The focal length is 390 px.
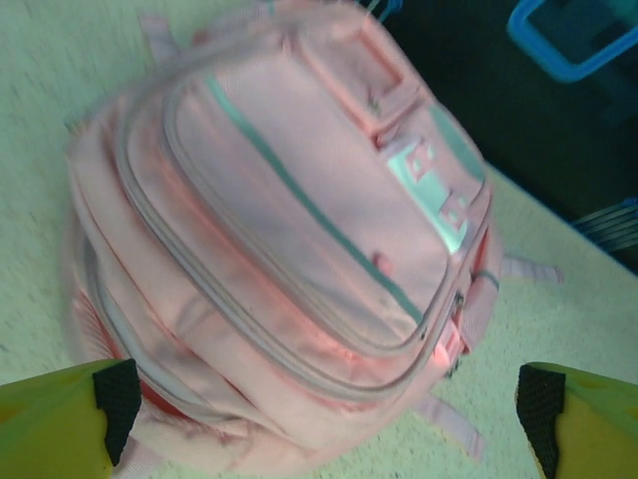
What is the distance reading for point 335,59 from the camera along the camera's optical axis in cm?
34.0

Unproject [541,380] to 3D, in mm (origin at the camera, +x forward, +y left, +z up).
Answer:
(83, -48, -31)

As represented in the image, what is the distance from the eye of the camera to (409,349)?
10.35 inches

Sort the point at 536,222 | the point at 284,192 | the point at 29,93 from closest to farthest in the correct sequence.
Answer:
the point at 284,192 → the point at 29,93 → the point at 536,222

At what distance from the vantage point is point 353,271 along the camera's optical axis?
248 millimetres

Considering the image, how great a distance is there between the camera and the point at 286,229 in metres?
0.23

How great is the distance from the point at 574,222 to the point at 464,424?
1.623 feet

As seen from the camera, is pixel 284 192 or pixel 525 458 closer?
pixel 284 192

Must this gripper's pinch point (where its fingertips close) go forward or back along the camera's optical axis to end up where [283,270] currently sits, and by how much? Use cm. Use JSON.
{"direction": "forward", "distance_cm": 12.9}

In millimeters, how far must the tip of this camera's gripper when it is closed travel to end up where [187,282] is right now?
145

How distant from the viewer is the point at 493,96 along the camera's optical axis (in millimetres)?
537

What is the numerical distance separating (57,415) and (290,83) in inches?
10.25

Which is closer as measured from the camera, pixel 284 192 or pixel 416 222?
pixel 284 192

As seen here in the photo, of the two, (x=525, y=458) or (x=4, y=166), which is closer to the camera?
(x=4, y=166)

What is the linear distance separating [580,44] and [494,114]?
12.8 centimetres

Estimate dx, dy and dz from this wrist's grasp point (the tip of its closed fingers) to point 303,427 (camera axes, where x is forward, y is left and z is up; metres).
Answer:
(0.135, 0.010, -0.077)

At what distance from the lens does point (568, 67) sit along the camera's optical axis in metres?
0.48

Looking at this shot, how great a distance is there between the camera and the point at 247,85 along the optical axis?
25.9 cm

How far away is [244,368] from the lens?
8.57 inches

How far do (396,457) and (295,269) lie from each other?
22.4 centimetres

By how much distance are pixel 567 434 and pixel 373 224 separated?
213mm

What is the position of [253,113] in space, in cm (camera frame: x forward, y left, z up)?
(25.6, 4.3, 8.3)

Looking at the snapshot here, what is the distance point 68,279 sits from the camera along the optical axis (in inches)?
10.12

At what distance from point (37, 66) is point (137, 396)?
319 mm

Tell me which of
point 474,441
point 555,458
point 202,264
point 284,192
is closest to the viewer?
point 555,458

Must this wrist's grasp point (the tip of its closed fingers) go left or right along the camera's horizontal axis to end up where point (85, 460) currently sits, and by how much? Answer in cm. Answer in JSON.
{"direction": "left", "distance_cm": 4.7}

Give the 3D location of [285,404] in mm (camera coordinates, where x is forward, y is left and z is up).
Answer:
(221, 19, -95)
